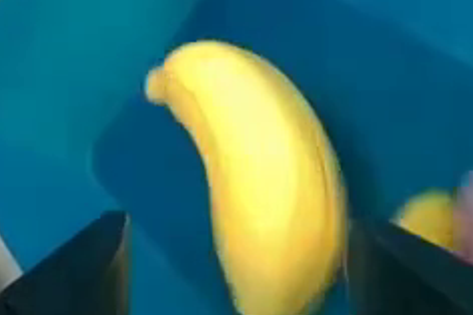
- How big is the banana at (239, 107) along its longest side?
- 3.3 in
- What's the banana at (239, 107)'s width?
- 1.5 in
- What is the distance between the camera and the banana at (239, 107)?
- 7.4 in
